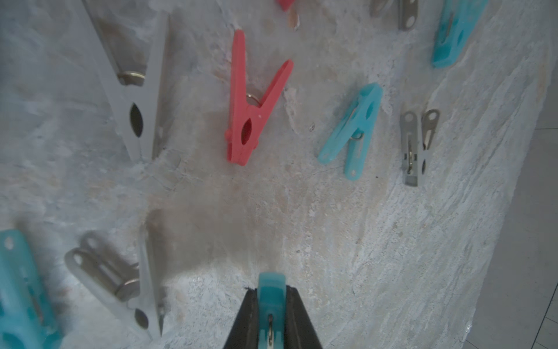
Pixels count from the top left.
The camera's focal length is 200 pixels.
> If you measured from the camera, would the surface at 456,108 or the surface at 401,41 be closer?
The surface at 401,41
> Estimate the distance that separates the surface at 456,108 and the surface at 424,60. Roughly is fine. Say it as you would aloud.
Six centimetres
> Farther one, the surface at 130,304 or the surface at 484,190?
The surface at 484,190
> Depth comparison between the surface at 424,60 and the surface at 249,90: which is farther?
The surface at 424,60
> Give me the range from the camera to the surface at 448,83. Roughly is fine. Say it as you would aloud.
Sixteen centimetres
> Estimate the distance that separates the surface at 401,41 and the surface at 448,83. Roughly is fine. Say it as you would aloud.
Six centimetres
